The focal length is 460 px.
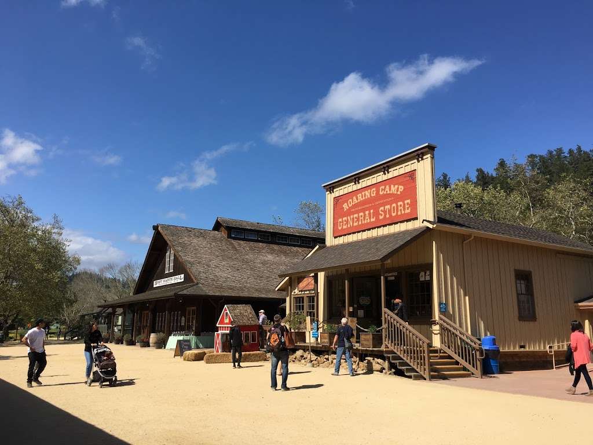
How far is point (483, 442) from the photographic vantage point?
19.5ft

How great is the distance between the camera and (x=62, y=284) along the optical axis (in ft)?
127

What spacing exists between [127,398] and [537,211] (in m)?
42.7

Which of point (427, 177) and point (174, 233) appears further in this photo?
point (174, 233)

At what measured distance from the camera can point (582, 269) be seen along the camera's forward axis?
1922cm

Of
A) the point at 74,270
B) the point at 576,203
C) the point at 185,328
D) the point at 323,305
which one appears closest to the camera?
the point at 323,305

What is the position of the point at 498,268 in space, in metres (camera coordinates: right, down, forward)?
(6.97, 1.59, 15.84)

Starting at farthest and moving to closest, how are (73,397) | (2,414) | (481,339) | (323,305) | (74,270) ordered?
(74,270) → (323,305) → (481,339) → (73,397) → (2,414)

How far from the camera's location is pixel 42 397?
923 centimetres

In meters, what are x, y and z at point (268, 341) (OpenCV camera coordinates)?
(-0.63, 2.71, 10.46)

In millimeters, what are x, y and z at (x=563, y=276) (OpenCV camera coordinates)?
(10575, 2147, 18203)

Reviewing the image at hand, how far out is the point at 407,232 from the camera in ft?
49.2

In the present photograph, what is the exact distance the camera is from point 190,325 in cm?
2602

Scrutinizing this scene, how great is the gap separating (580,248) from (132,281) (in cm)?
5707

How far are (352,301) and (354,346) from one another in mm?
3021

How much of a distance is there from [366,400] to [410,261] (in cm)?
698

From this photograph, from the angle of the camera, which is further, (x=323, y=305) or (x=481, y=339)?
(x=323, y=305)

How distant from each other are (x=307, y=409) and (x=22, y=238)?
3311cm

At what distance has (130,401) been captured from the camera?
8789 millimetres

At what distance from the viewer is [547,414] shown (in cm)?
770

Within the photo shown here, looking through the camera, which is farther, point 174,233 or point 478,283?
point 174,233

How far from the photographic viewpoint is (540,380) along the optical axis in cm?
1260

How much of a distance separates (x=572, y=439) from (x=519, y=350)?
33.8ft
